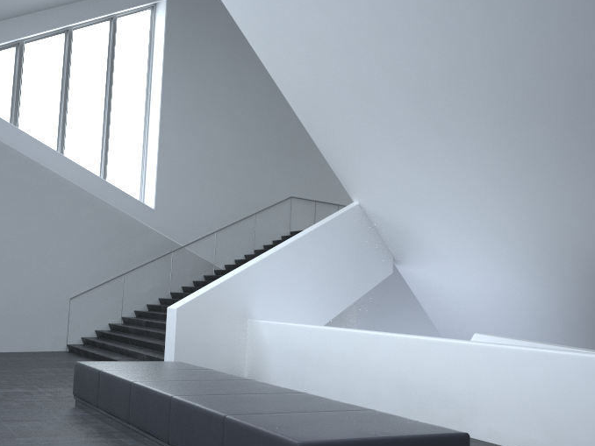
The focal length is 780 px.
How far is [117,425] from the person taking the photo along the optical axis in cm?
848

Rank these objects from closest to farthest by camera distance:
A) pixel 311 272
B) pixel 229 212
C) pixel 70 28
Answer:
1. pixel 311 272
2. pixel 70 28
3. pixel 229 212

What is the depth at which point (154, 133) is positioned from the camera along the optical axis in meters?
21.0

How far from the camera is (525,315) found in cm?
1566

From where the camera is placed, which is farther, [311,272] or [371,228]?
[371,228]

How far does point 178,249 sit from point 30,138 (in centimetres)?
510

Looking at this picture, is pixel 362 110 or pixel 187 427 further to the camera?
pixel 362 110

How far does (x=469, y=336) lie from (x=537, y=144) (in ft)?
32.3

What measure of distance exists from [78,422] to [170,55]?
1426cm

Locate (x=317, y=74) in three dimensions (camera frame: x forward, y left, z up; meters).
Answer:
(13.79, -0.35, 2.63)

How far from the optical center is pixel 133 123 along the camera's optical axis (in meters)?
21.0

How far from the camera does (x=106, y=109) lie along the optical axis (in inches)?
798

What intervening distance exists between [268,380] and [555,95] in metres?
6.86

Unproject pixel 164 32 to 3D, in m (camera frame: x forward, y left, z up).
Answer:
(21.12, 3.65, 5.23)

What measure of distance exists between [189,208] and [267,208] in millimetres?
3014

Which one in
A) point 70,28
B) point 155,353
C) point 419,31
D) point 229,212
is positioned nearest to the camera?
point 419,31

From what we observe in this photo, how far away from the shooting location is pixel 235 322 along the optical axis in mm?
14045

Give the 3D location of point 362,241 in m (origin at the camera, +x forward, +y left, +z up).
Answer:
(17.70, -1.45, -0.41)

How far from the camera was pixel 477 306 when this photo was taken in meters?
17.3

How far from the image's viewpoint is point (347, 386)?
37.2 ft

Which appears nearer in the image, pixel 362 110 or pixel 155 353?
pixel 362 110

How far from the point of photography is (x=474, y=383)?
9125 mm

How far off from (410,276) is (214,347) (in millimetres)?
7052
